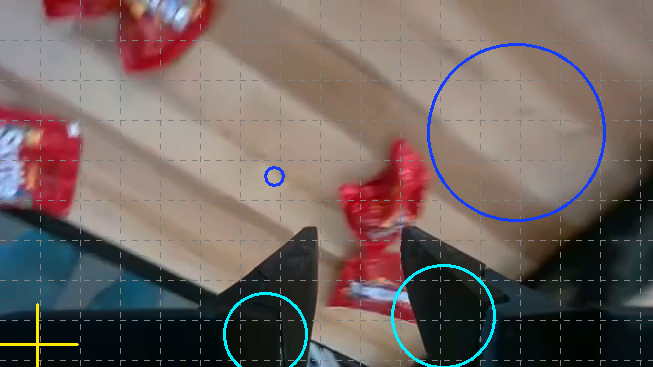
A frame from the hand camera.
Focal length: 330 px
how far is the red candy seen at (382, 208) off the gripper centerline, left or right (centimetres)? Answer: 2.4 cm right
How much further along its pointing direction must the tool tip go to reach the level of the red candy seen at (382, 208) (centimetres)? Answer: 11.0 cm
